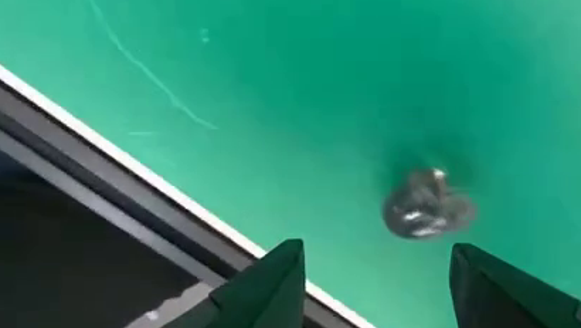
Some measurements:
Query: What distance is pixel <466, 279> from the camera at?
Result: 3.5 in
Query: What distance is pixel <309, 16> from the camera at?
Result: 5.1 in
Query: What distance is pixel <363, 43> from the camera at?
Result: 5.2 in
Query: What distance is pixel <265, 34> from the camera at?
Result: 5.3 in
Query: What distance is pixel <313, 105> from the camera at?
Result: 5.6 in
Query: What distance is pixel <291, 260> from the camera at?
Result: 3.7 in
